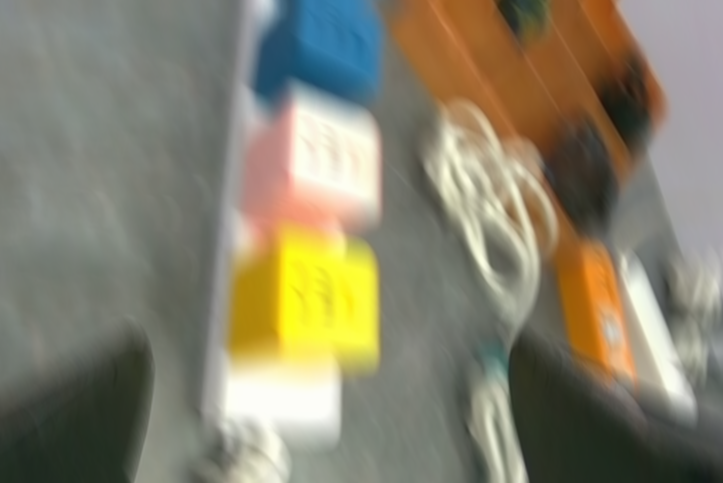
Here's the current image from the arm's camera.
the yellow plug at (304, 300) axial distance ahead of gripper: 10.1 centimetres
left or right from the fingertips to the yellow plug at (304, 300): Left
